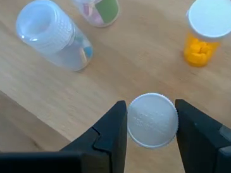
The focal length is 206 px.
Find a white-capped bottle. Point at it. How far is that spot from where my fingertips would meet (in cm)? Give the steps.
Where the fingertips would meet: pixel (152, 108), depth: about 10.9 cm
White-capped bottle: pixel (152, 120), depth: about 9.4 cm
Forward = object depth - fingertip depth = 9.4 - 10.9 = -1.5 cm
Right of the fingertips: about -0.2 cm
Down from the fingertips: about 0.3 cm
Distance = sqrt(forward^2 + right^2 + down^2) = sqrt((-1.5)^2 + (-0.2)^2 + 0.3^2) = 1.5 cm
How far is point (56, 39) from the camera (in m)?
0.121
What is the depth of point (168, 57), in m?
0.169
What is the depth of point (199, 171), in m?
0.073
